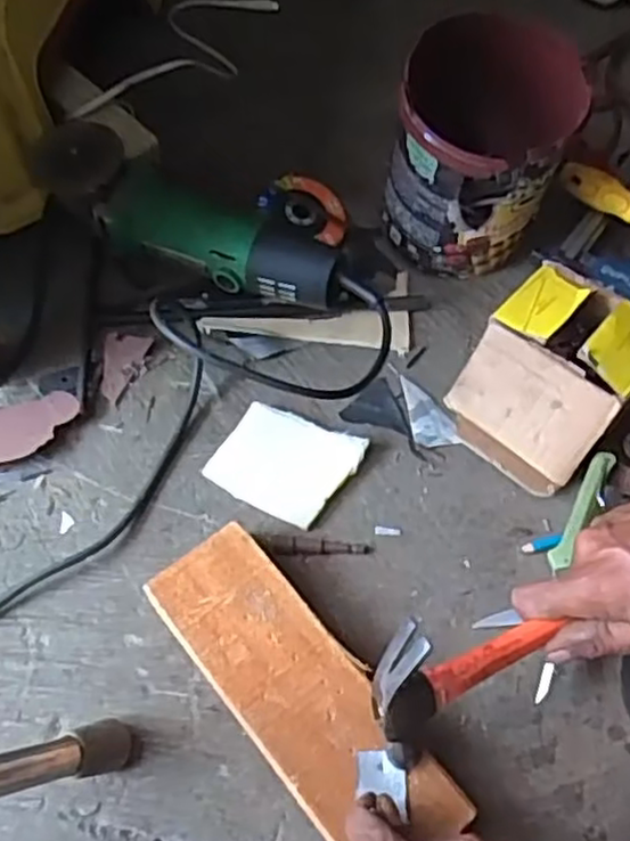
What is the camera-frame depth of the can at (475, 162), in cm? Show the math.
Opposite edges: (482, 13), (482, 275)
Physical size across the line of sight ≈ 21.6 cm
Size in pixels = 275 - 13 = 262 px
Focal length ≈ 790 px
Distance from the camera = focal length · physical size / size in pixels = 790 · 21.6 / 262 = 65.1 cm
